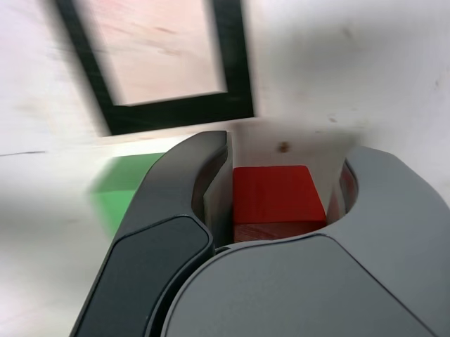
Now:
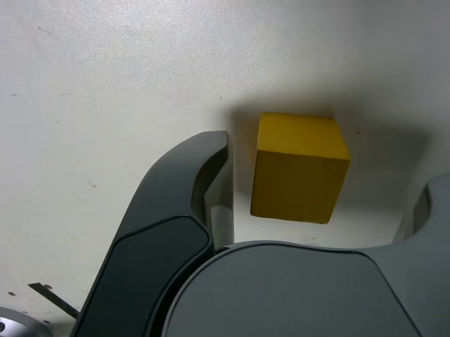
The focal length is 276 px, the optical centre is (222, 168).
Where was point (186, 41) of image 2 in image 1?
out of view
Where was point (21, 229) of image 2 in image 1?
out of view
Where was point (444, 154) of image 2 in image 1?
out of view
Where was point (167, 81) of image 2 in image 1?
out of view
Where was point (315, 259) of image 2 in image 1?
on the gripper
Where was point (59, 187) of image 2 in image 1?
out of view
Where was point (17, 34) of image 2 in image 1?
out of view
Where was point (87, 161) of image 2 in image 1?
out of view
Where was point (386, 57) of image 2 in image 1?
out of view
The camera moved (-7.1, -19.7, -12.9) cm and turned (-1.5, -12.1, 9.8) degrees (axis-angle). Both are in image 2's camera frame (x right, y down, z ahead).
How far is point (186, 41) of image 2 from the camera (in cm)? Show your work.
Same point in image 1: out of view, so can't triangulate
Depth: about 13.0 cm
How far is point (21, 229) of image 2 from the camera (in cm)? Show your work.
Same point in image 1: out of view, so can't triangulate
Depth: about 24.2 cm
